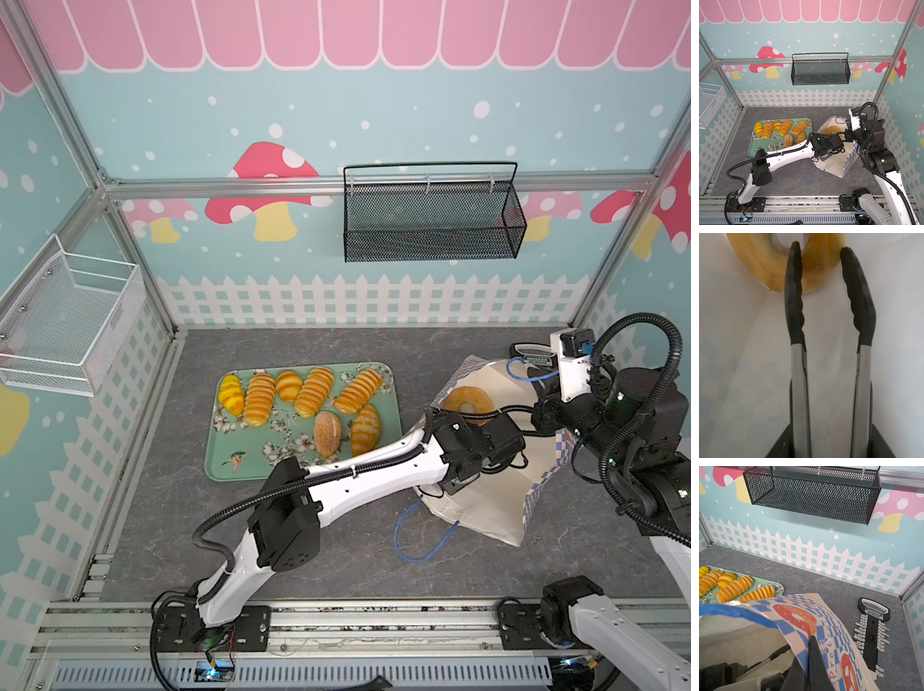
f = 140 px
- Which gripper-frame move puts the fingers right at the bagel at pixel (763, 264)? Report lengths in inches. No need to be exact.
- 2 in to the left; 4 in up; 4 in forward
